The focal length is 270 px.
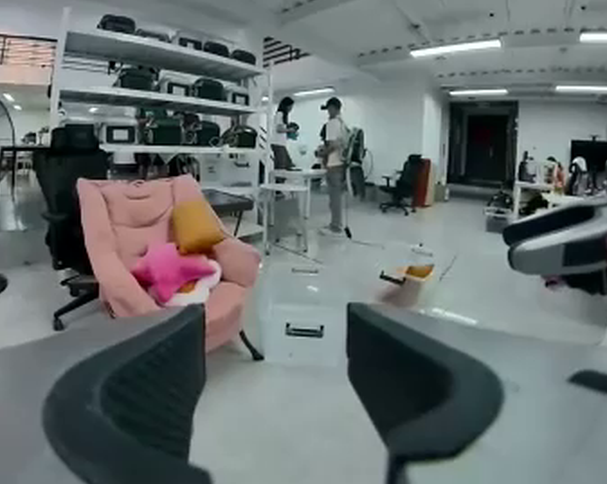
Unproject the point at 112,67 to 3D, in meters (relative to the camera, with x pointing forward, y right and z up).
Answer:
(1.839, -1.817, 1.563)

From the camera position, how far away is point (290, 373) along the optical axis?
4.399ft

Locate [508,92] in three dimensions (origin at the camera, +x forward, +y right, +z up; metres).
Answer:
(4.337, 4.332, 2.782)

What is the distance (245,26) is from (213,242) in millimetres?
3134

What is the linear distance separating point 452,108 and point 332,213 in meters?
4.119

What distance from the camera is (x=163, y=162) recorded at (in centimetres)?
313.7

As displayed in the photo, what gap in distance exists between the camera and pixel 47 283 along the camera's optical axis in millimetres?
1660

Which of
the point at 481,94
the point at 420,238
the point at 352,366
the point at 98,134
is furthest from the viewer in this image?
the point at 481,94

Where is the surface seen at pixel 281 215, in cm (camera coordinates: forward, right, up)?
(401.4, -31.8, 39.3)

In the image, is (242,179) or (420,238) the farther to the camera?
(420,238)

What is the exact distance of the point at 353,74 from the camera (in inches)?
186.57

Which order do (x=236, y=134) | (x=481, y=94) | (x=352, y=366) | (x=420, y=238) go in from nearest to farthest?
(x=352, y=366)
(x=236, y=134)
(x=420, y=238)
(x=481, y=94)

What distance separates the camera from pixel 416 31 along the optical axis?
123.71 inches

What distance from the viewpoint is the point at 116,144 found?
65.54 inches

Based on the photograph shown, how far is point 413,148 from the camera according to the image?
5153 millimetres

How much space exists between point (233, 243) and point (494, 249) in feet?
10.650

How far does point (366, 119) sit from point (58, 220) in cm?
577.1

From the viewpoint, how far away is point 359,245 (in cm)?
321.1

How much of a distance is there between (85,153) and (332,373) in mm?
1981

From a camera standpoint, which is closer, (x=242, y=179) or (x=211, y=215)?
(x=211, y=215)

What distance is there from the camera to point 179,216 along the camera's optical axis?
1222mm

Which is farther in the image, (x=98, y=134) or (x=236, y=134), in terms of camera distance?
(x=236, y=134)

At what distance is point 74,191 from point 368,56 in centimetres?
498.0
